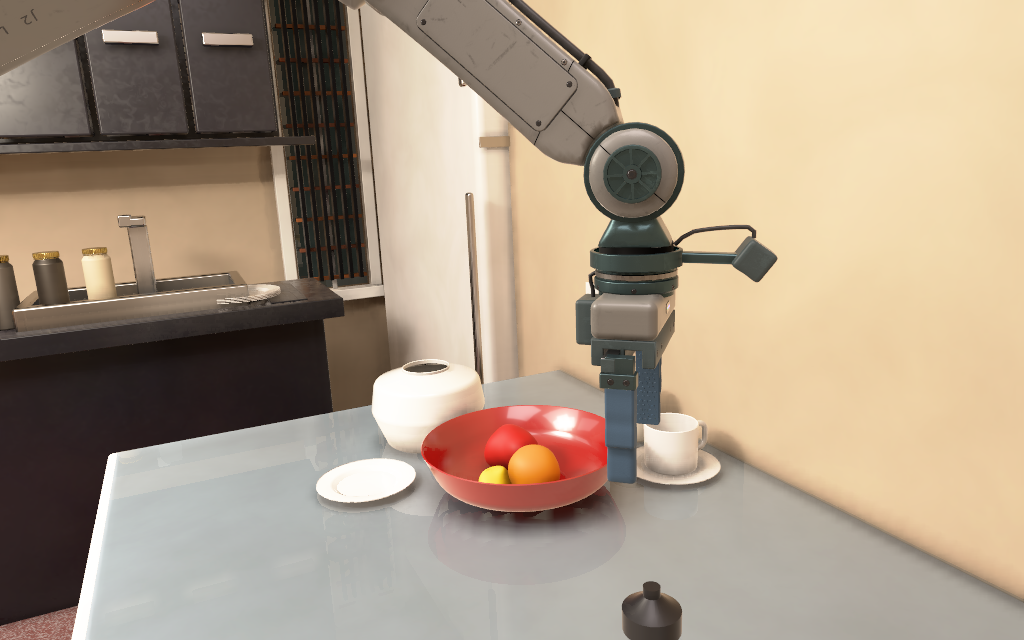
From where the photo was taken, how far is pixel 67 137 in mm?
2390

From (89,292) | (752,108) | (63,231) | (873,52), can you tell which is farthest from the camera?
(63,231)

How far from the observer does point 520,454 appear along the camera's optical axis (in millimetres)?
1213

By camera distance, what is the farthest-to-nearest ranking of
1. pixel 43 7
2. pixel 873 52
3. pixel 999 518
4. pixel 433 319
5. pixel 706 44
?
pixel 433 319
pixel 706 44
pixel 873 52
pixel 999 518
pixel 43 7

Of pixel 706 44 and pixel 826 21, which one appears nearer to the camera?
pixel 826 21

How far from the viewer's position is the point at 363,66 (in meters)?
3.145

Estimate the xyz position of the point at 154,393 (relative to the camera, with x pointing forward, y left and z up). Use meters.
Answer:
(2.328, 1.170, -0.241)

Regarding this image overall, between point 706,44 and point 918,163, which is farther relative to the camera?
point 706,44

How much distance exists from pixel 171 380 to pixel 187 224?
0.886m

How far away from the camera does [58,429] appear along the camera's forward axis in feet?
7.306

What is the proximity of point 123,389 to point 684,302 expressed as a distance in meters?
1.829

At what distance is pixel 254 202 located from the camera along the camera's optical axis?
3054 millimetres

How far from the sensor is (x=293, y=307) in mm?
2352

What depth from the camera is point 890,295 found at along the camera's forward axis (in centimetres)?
101.3

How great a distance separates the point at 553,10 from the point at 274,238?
1.835m

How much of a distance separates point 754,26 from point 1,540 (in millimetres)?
2534

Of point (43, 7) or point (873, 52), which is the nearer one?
point (43, 7)

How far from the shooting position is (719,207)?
1304 mm

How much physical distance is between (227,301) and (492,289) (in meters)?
0.899

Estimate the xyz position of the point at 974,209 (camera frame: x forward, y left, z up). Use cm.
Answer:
(89.1, -57.9, 13.8)

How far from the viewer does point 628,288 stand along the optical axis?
518 millimetres

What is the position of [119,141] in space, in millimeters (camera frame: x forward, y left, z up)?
(2372, 1310, 596)

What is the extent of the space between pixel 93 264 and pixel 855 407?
2150 millimetres
